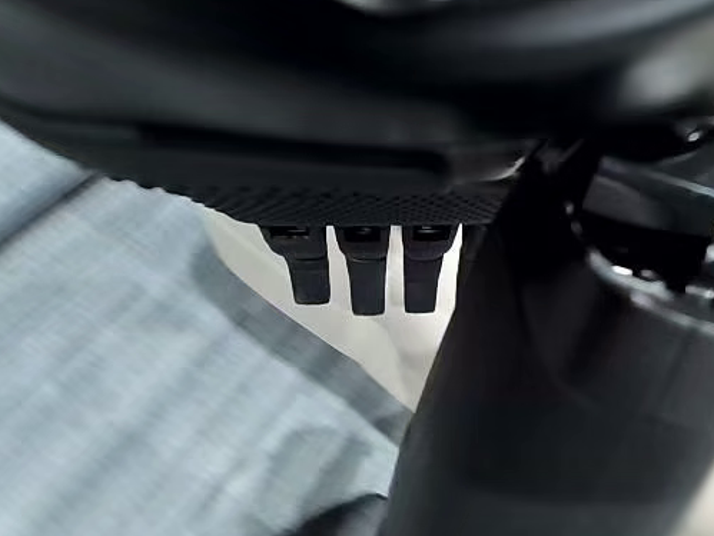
Question: For my depth test, please say which of the surface at (594, 205) and the surface at (199, 436) is the farther object.
Answer: The surface at (199, 436)

Question: Say which is more distant from the camera: the surface at (309, 416) or the surface at (651, 215).
Answer: The surface at (309, 416)

Question: Less than 50 in from the camera: is that where the surface at (181, 246) is? True or false?
Answer: True

Question: Compute the depth of the surface at (464, 489) in camera coordinates. Report lengths in inches.
Answer: 3.1 in

Question: How far from the camera would you say the surface at (282, 102) is, in inches?
Answer: 2.2 in

